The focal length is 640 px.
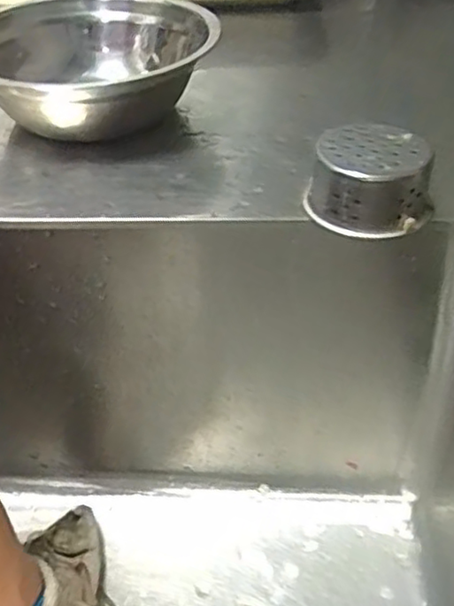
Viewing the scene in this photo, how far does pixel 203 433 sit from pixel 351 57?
763 mm

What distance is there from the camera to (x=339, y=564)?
0.51 meters

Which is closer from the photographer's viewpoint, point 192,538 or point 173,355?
point 173,355

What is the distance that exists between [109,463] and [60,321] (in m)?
0.15

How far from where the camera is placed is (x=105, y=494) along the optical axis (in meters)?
0.54

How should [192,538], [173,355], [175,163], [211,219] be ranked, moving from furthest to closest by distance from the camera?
[192,538] → [173,355] → [175,163] → [211,219]

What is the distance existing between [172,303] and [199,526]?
0.20 meters

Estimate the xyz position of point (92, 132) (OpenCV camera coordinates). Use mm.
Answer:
(-96, -122, 448)

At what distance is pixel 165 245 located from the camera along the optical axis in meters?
0.40

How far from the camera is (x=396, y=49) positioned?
102.3 cm

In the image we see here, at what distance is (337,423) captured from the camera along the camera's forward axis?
498 mm

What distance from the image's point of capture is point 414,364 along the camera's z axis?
0.46m

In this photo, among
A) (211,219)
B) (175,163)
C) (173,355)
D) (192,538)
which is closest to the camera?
(211,219)

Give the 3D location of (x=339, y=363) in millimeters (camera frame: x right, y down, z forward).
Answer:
(80, 43, 467)

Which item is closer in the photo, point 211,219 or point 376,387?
point 211,219

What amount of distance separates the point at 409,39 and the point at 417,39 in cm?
2.1

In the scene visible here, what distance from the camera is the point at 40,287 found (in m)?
0.42

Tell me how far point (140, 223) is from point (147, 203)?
0.02 metres

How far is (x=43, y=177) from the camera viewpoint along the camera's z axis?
0.42m

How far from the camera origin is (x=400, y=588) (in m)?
0.49

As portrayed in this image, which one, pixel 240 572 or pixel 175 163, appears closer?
pixel 175 163

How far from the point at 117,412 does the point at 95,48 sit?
0.29 metres

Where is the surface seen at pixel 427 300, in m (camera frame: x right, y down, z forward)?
(0.126, -0.002, 0.413)
